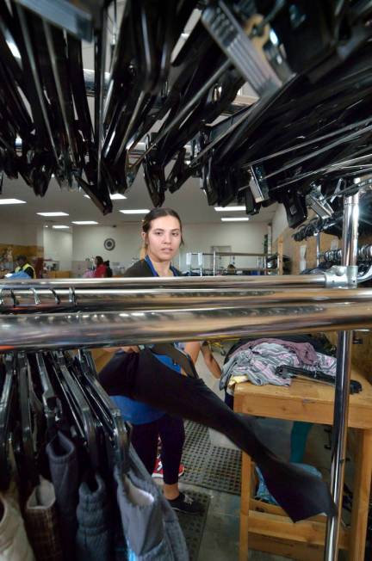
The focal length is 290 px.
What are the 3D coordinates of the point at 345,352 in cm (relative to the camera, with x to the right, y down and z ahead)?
(41, 19, 74)

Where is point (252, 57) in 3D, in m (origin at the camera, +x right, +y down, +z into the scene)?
(0.05, -0.18, 0.23)

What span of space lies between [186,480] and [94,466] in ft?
5.81

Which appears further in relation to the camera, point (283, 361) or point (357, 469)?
point (283, 361)

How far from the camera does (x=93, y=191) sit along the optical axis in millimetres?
685

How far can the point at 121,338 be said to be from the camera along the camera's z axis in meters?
0.34

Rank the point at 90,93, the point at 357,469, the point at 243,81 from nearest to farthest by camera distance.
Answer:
the point at 243,81, the point at 90,93, the point at 357,469

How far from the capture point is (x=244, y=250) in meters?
10.5

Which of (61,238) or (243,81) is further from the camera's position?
(61,238)

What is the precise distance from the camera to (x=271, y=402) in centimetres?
123

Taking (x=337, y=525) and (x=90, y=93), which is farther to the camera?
(x=337, y=525)

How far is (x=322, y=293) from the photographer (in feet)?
1.50

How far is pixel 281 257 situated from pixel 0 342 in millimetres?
3991

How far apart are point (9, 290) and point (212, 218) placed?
8.94 metres

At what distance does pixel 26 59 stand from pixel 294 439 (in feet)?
6.29

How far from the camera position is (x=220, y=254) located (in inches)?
155

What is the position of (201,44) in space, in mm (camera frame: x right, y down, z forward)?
(17, -263, 319)

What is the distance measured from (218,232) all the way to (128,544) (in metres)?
10.5

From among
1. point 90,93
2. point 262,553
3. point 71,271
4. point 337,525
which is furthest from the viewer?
point 71,271

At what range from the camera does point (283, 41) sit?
237mm

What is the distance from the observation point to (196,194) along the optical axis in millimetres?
5953

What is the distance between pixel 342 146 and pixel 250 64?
1.46 feet

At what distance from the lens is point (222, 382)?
154 cm
